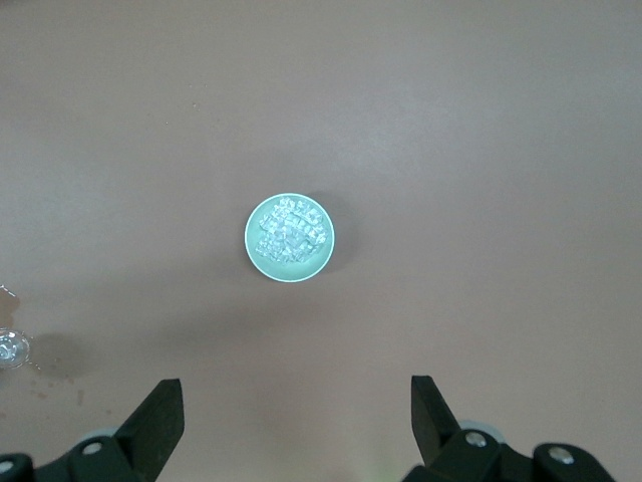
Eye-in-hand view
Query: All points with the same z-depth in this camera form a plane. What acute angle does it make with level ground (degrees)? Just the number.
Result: 8
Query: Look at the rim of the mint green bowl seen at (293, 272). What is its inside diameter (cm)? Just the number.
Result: 12.5
